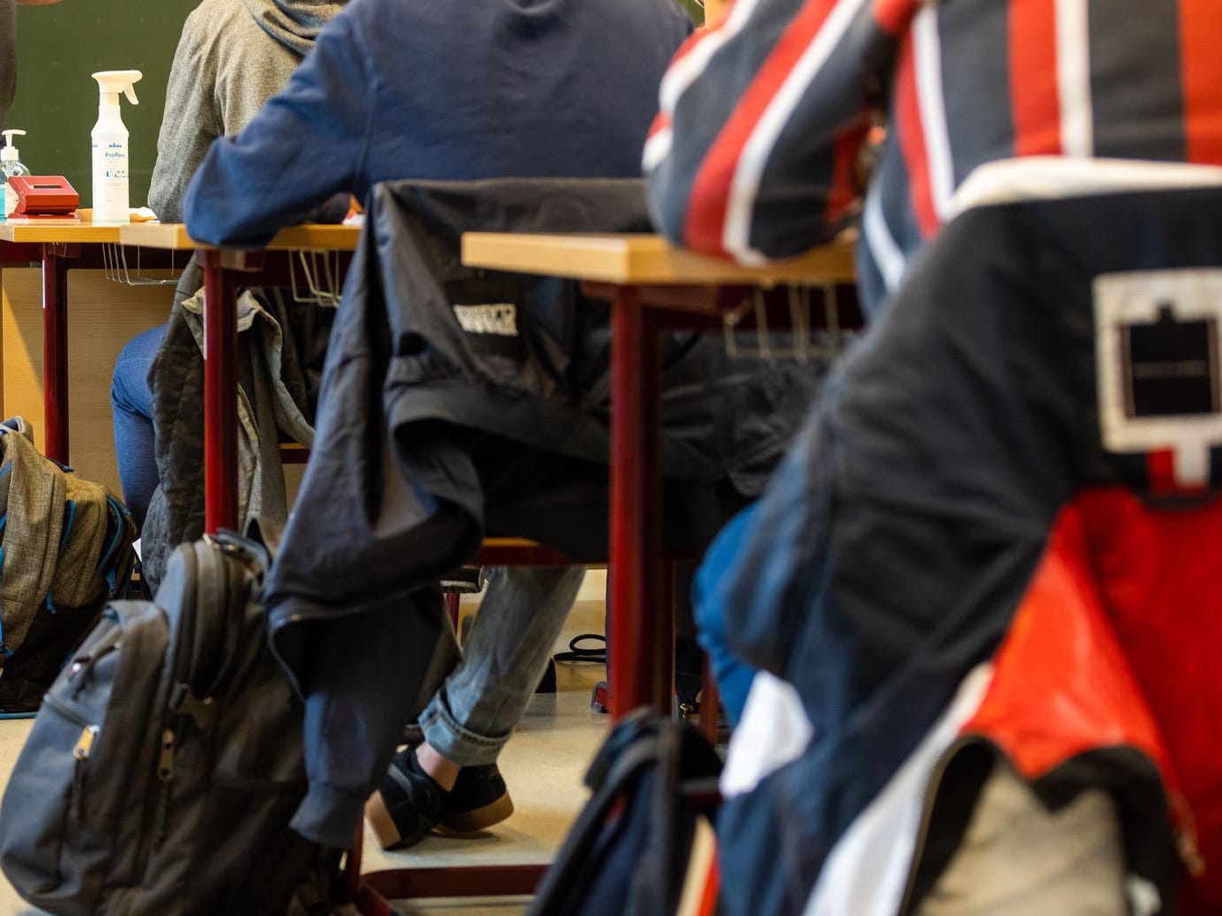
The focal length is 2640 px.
* **nearer the camera, the dark gray jacket on chair @ x=478, y=452 or the gray backpack with blue straps @ x=1, y=571:** the dark gray jacket on chair
* **distance from the spray bottle @ x=112, y=147 to the surface at x=312, y=591:** 148 cm
* **dist the gray backpack with blue straps @ x=1, y=571 to the dark gray jacket on chair @ x=478, y=452:** 139 cm
* **the spray bottle @ x=112, y=147 depth beyond the surface at x=405, y=526:** 127 cm
* **depth reading for the surface at x=1083, y=631:** 237 cm
* **the surface at x=312, y=591 vs the surface at x=1096, y=813 farther:** the surface at x=312, y=591
* **the surface at x=1083, y=631 to the surface at x=1096, y=813 straight line:** 17 cm
